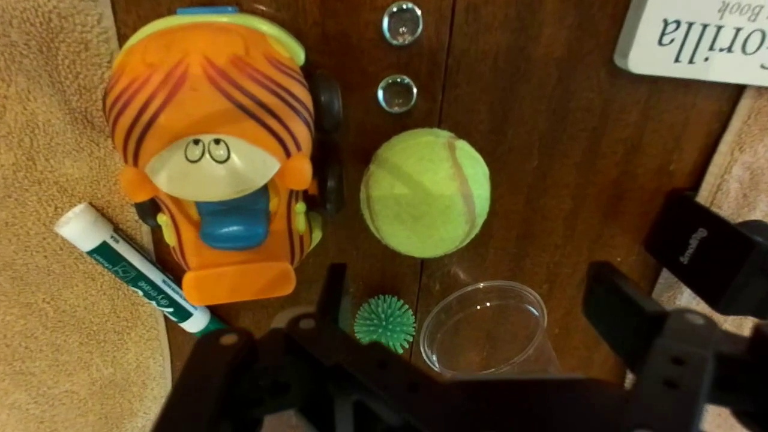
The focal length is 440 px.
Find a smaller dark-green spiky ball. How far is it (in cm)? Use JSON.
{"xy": [386, 322], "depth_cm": 26.7}
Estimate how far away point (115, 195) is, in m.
0.22
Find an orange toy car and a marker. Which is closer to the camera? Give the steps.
Orange toy car: pixel (219, 132), depth ≈ 15.8 cm
Marker: pixel (141, 273), depth ≈ 22.6 cm
Depths: 15.8 < 22.6
Closer to the camera: orange toy car
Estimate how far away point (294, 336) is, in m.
0.11
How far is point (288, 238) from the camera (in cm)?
19.7
